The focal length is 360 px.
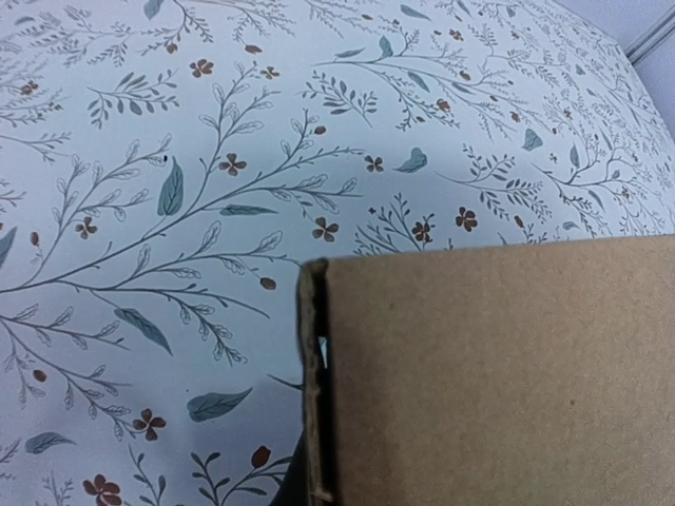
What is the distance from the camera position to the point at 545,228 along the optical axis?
0.780ft

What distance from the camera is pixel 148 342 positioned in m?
0.150

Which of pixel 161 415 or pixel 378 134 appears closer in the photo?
pixel 161 415

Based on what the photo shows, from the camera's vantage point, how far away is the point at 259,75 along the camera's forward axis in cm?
21.4

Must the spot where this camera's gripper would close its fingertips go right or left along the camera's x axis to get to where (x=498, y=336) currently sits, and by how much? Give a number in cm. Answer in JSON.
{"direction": "right", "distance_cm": 2.3}

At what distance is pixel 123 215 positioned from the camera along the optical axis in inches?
6.48

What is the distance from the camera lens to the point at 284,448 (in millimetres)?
74

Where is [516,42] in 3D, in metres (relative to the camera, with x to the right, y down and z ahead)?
(0.204, -0.230, 0.322)

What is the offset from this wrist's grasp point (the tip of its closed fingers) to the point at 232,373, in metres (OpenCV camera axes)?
(-0.048, 0.006, 0.064)

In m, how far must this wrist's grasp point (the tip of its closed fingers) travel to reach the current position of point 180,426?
0.092

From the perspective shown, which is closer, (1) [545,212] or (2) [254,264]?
(2) [254,264]

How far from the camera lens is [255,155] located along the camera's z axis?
194mm

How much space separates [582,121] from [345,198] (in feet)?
1.000

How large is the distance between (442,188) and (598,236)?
6.62 inches

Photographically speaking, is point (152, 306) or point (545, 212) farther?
point (545, 212)

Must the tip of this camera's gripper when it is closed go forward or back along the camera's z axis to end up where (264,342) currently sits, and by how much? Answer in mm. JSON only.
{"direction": "forward", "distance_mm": 72}

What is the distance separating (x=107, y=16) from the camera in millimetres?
201

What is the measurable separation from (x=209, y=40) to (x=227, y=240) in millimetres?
151

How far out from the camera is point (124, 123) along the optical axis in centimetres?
18.0

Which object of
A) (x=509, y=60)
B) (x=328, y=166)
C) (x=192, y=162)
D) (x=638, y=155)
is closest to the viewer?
(x=192, y=162)

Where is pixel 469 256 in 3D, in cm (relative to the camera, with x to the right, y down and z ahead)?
(2.0, 0.1, 5.0)

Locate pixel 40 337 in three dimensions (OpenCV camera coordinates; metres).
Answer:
(-0.146, 0.045, 0.134)

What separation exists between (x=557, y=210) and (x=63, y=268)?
0.334 m

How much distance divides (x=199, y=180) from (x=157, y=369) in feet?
0.325

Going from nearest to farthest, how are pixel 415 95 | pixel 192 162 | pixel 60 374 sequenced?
pixel 60 374 < pixel 192 162 < pixel 415 95

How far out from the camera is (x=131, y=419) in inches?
5.36

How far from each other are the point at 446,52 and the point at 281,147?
0.188 m
